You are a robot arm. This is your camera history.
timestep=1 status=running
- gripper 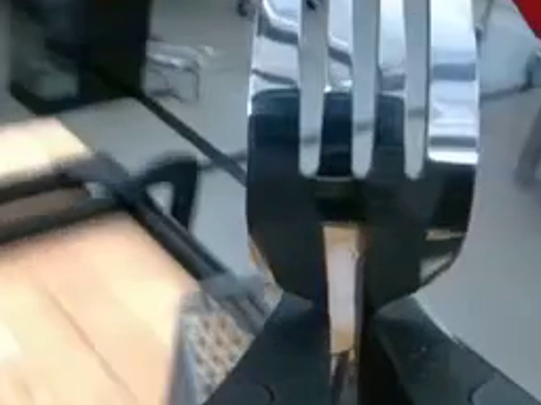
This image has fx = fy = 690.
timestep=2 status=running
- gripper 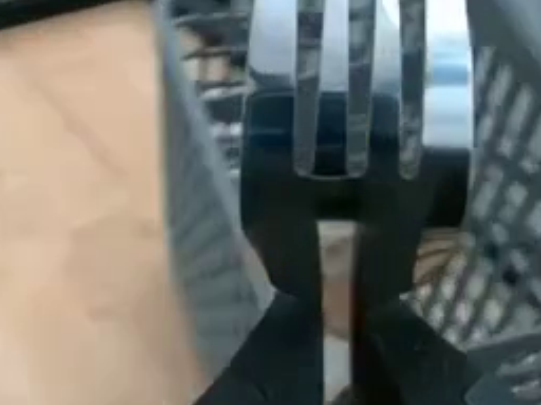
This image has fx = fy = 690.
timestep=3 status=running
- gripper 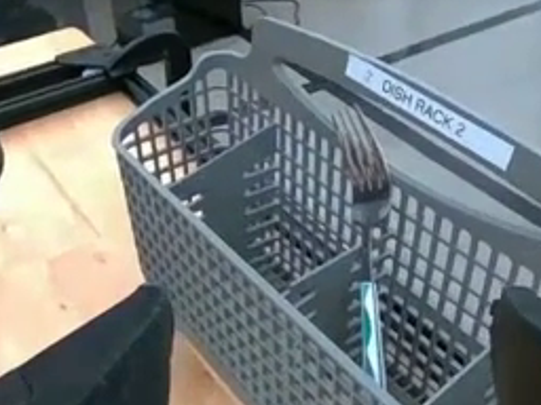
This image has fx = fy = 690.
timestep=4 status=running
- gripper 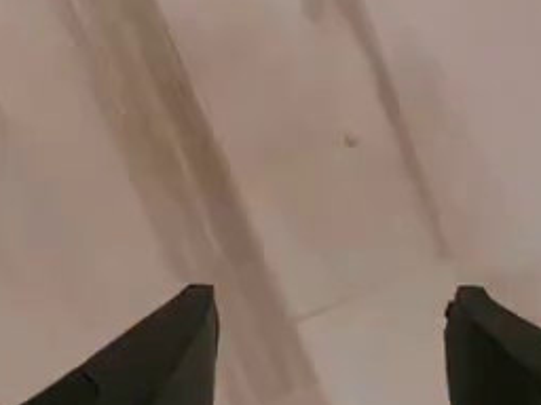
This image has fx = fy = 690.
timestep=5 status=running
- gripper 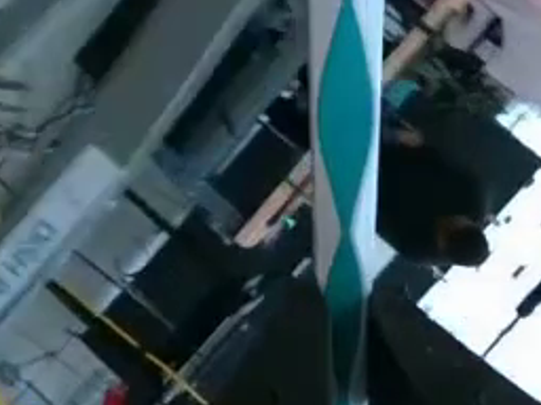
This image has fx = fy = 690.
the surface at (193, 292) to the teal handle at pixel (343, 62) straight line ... 2.65 m
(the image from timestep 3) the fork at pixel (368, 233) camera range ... 0.35 m
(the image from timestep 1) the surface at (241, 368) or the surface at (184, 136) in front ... the surface at (241, 368)
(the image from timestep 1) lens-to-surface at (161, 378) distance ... 0.50 m
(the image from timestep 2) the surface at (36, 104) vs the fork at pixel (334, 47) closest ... the fork at pixel (334, 47)
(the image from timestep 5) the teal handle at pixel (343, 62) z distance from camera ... 0.09 m
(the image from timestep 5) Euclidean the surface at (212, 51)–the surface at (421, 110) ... 2.72 m
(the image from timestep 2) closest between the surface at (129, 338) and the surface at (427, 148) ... the surface at (427, 148)
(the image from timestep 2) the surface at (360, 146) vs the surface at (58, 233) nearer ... the surface at (360, 146)
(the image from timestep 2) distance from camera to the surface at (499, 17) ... 0.24 m
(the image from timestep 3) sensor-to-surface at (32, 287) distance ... 0.51 m
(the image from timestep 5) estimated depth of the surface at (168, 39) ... 0.19 m
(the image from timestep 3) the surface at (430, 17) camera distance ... 2.84 m
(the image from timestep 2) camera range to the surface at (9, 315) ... 0.30 m
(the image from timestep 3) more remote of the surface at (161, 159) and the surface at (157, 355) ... the surface at (161, 159)
